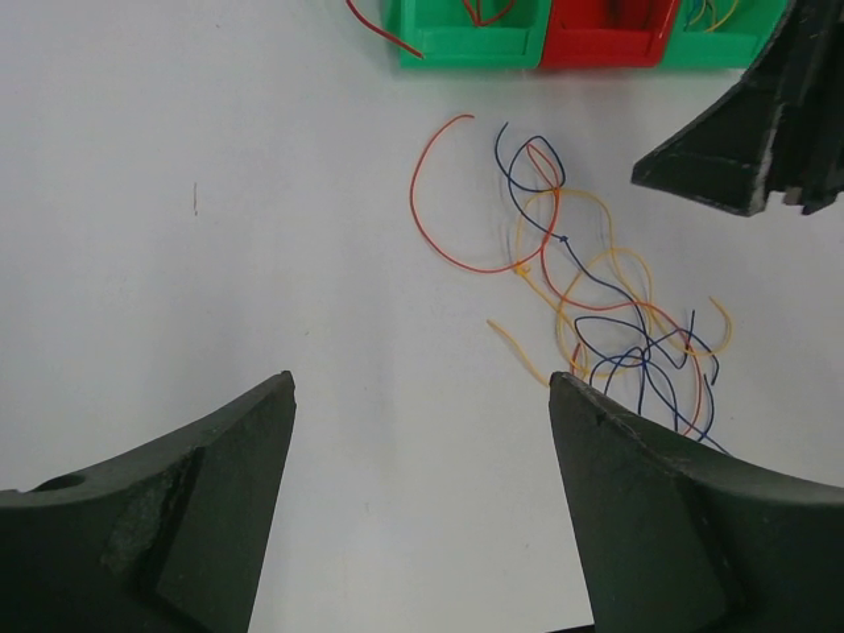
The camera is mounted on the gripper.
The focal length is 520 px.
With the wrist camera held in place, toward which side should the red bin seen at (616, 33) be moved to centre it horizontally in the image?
left
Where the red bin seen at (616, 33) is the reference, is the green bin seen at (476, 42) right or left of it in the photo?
left
